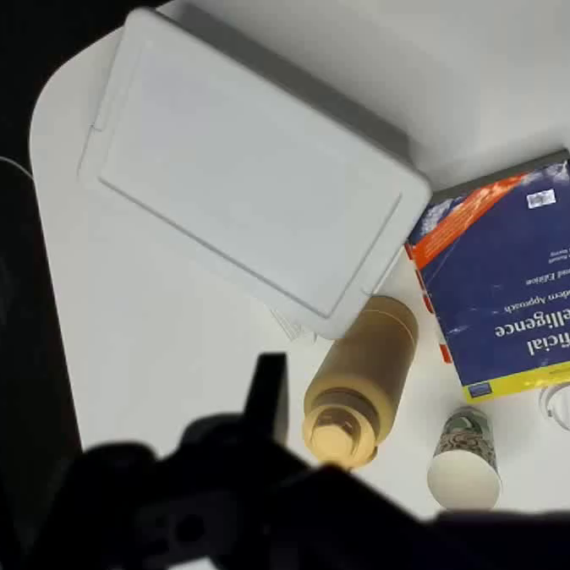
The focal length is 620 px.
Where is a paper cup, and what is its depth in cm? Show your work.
Location: (464, 480)
Opposite edges: (432, 458), (495, 458)
Span in pixels = 495 − 432 = 63 px
Real span ≈ 7.1 cm
Distance from the camera = focal length × real span ÷ span in pixels = 620 × 7.1 ÷ 63 = 69.9 cm
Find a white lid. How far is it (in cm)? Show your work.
Location: (276, 197)
Opposite edges: (103, 95), (386, 267)
Span in pixels = √((386 − 103)² + (267 − 95)²) = 331 px
Real span ≈ 32.7 cm
Distance from the camera = focal length × real span ÷ span in pixels = 620 × 32.7 ÷ 331 = 61.3 cm
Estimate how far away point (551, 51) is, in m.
0.61
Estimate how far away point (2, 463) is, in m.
2.21
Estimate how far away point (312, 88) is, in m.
0.68
